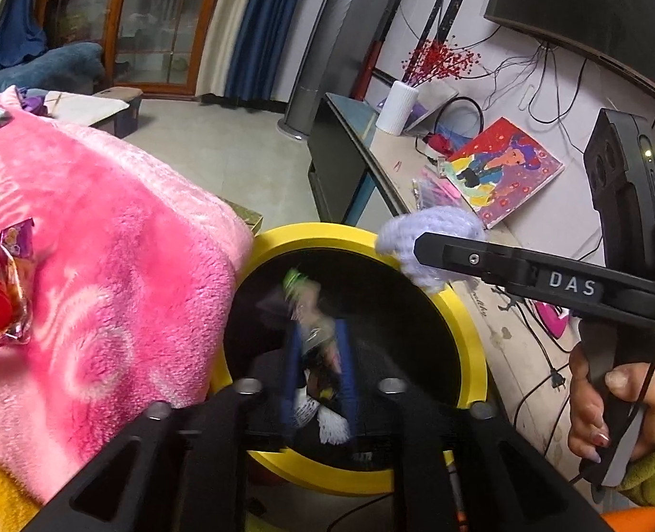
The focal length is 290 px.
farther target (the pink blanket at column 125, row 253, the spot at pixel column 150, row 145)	The spot at pixel column 150, row 145.
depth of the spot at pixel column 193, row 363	14 cm.
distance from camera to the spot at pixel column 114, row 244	14 cm.
